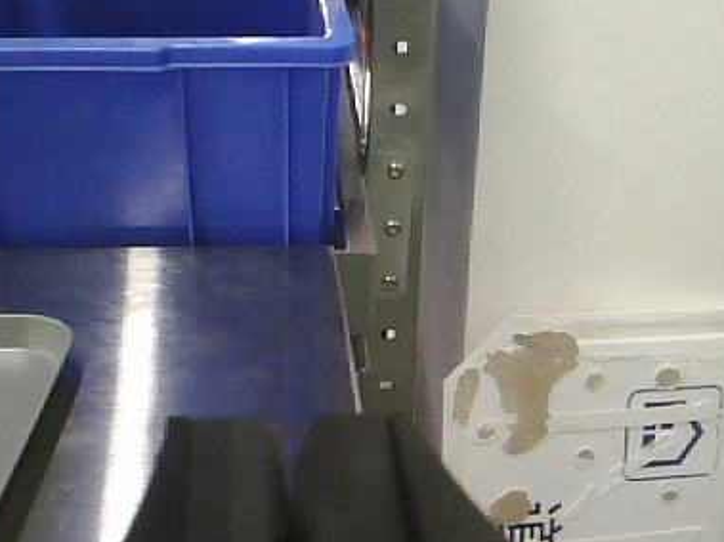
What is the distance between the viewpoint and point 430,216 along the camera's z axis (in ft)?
3.04

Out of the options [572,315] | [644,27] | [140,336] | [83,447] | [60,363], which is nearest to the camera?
[83,447]

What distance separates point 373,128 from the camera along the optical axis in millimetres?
732

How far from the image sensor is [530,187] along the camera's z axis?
2.754 ft

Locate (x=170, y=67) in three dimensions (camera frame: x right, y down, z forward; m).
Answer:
(-0.115, -0.124, 0.561)

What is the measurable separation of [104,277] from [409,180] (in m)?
0.27

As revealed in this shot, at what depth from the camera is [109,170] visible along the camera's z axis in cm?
60.3

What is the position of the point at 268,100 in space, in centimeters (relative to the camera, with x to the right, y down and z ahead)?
(-5.8, -10.8, 58.6)

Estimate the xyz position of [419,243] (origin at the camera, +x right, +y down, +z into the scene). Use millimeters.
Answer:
(46, -22, 759)

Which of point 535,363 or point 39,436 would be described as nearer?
point 39,436

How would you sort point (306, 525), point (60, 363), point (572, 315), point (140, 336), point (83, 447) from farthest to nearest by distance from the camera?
1. point (572, 315)
2. point (140, 336)
3. point (60, 363)
4. point (83, 447)
5. point (306, 525)

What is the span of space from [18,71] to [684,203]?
0.58 metres

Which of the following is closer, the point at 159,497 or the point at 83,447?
the point at 159,497

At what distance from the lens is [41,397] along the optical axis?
1.332ft

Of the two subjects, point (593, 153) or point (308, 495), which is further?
point (593, 153)

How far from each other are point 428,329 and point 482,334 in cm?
8.1

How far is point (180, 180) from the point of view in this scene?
61.0 centimetres

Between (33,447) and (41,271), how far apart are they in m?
0.20

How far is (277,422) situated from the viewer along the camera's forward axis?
0.43 metres

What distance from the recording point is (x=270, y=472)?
102 mm

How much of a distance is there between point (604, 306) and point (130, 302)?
0.49m

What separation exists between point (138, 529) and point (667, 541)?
0.94 m

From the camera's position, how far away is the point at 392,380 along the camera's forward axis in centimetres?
80.0
